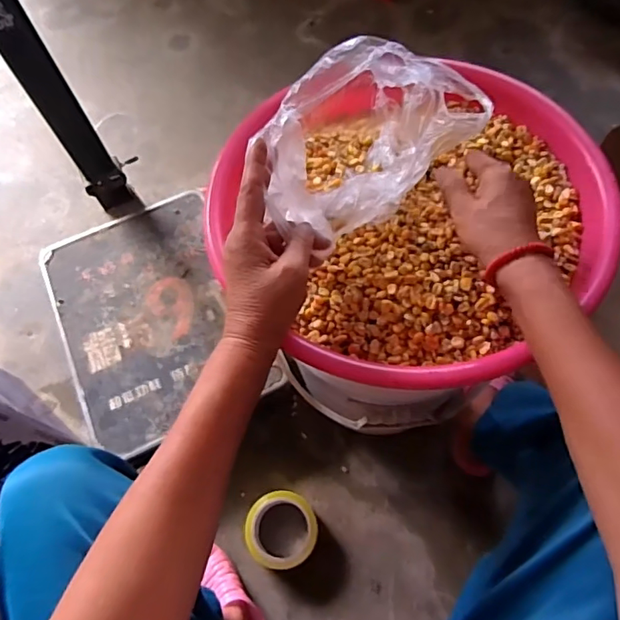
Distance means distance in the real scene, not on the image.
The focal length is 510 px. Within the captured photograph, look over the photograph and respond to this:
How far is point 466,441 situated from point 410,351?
1.378 ft

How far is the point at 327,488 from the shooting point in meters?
0.826

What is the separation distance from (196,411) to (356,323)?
0.163m

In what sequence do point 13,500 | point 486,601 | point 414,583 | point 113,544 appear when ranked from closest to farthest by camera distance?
1. point 113,544
2. point 486,601
3. point 13,500
4. point 414,583

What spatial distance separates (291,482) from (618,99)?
1081 millimetres

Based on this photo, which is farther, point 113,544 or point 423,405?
point 423,405

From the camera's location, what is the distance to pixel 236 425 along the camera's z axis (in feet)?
1.148

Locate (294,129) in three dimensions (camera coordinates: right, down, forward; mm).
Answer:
(-12, -142, 404)

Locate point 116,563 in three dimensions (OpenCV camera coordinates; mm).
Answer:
(-107, 141, 285)

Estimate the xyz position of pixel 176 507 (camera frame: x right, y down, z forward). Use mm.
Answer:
(-81, 119, 310)

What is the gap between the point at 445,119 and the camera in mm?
412

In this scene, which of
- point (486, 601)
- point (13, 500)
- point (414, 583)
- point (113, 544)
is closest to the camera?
point (113, 544)

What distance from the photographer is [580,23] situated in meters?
1.248

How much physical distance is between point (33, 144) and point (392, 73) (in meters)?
1.027

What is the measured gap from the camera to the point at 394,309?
0.427 meters

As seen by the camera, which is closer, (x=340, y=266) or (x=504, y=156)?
(x=340, y=266)

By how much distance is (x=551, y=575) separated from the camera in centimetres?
39.1

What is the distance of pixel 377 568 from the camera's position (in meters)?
0.772

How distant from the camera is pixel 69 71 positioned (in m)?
1.191

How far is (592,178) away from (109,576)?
496 millimetres

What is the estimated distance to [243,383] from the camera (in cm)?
35.2

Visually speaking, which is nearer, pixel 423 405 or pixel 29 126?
pixel 423 405

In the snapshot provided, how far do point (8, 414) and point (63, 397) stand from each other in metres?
0.264
